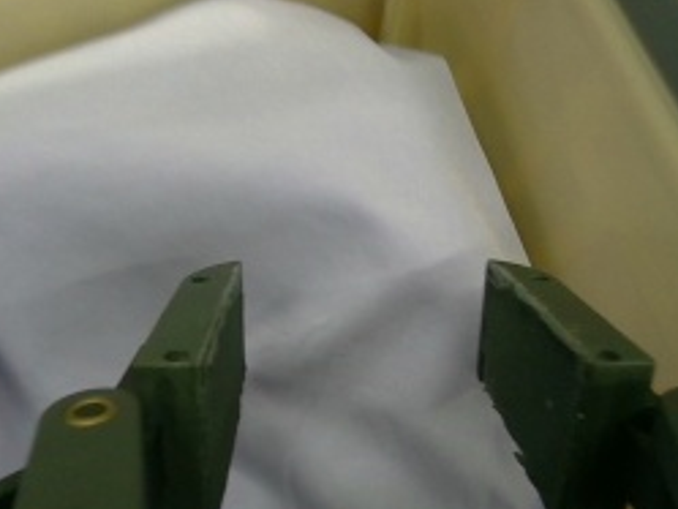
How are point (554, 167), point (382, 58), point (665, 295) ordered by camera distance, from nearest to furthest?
1. point (665, 295)
2. point (554, 167)
3. point (382, 58)

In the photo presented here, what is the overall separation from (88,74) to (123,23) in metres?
0.020

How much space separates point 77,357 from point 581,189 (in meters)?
0.103

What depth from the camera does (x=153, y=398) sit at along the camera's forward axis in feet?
0.233

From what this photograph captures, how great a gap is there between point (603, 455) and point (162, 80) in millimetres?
118

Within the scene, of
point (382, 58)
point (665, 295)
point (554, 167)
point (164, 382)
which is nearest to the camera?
point (164, 382)

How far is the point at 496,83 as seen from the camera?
0.461 feet

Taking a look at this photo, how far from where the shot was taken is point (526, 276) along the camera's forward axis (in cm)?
9.6

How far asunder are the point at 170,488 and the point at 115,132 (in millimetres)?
87

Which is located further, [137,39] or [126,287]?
[137,39]

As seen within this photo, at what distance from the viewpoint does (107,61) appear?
0.138 metres

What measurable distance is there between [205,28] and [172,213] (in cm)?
5.6

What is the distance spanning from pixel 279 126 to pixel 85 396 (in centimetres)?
8.3

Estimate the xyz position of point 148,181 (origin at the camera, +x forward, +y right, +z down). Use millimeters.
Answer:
(113, -37, -14)

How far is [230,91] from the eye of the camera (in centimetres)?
13.8

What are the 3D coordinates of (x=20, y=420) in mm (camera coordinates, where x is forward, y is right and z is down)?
(106, -59, 31)

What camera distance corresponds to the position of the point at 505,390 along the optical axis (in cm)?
9.2

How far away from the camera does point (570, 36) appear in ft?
0.361

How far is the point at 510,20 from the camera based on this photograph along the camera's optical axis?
5.02 inches

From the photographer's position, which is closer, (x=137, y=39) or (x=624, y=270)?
(x=624, y=270)

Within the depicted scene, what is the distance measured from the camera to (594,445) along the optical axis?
7.3cm

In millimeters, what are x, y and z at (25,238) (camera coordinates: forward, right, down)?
(108, -59, -3)

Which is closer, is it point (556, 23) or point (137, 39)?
point (556, 23)
